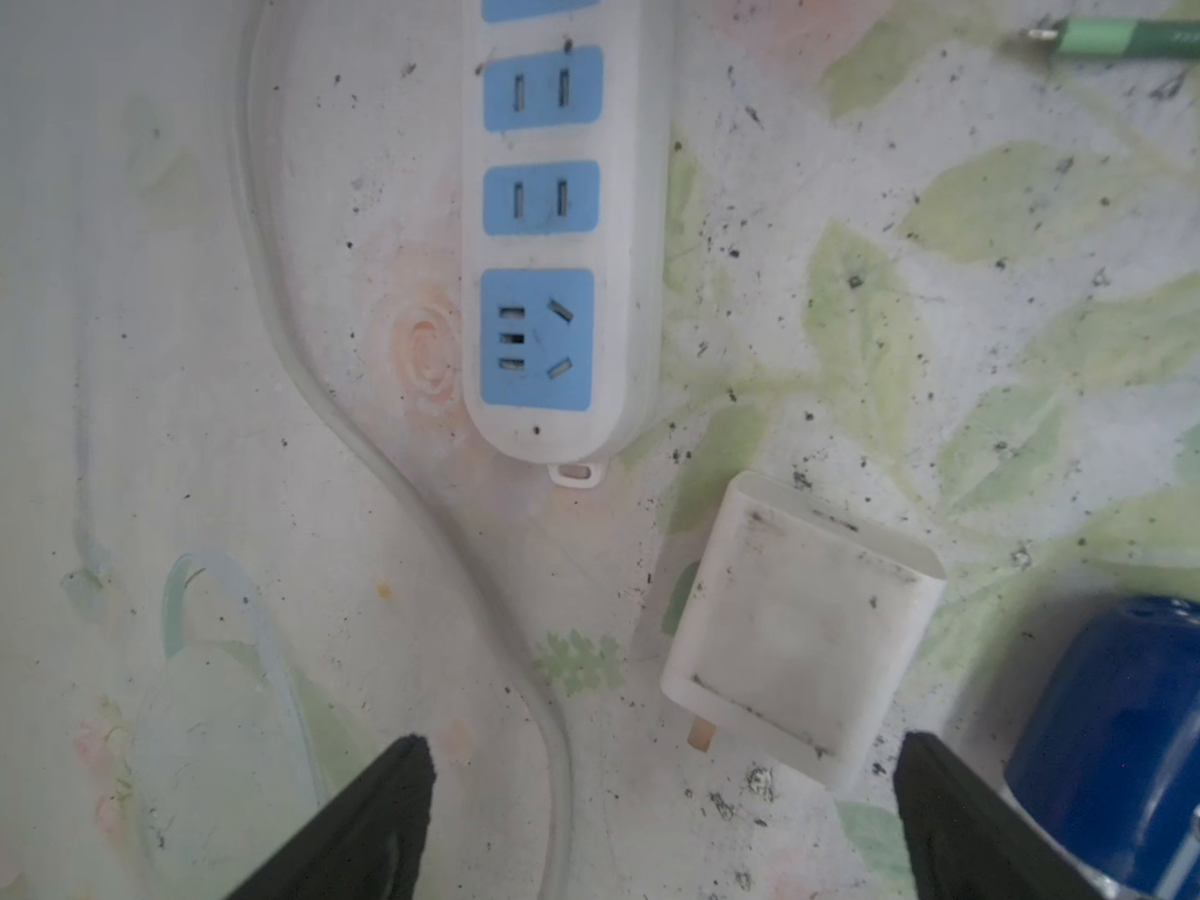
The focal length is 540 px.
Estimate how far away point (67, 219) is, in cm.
25.4
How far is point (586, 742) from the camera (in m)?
0.195
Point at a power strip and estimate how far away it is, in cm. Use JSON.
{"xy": [567, 88], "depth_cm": 14.0}
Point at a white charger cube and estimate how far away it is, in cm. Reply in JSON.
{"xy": [817, 592], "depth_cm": 13.1}
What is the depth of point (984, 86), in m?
0.135
